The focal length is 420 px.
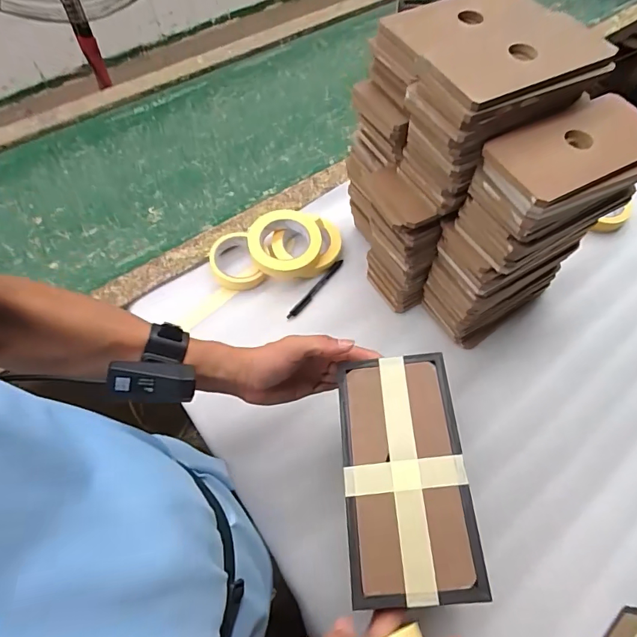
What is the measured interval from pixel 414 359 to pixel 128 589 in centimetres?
29.5

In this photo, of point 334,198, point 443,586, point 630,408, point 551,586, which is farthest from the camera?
point 334,198

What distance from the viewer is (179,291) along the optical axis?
66.0cm

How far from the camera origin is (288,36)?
956mm

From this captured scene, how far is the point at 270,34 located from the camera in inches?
38.34

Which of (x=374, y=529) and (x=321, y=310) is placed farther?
(x=321, y=310)

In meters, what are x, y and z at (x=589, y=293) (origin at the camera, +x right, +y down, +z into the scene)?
(0.429, -0.041, 0.634)

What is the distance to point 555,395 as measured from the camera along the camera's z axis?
1.866 feet

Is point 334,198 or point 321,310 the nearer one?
point 321,310

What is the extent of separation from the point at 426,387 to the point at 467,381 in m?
0.194

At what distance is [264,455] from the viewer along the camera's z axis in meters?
0.549

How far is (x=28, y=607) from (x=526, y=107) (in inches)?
20.27

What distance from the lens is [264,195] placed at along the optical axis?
29.27 inches

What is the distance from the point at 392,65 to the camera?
444 millimetres

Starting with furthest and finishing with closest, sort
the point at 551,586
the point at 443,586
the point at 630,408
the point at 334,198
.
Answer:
the point at 334,198 → the point at 630,408 → the point at 551,586 → the point at 443,586

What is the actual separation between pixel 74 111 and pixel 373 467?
3.096 feet

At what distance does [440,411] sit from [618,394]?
1.117 feet

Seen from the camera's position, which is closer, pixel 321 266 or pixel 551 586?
pixel 551 586

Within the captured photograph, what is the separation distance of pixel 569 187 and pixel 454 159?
4.40 inches

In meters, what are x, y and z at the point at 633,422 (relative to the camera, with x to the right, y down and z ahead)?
(0.429, 0.140, 0.550)

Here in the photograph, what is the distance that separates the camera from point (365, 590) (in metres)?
0.351

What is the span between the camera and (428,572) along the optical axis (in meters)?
0.347

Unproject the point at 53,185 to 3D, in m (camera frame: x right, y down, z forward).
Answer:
(-0.478, -0.243, 0.777)
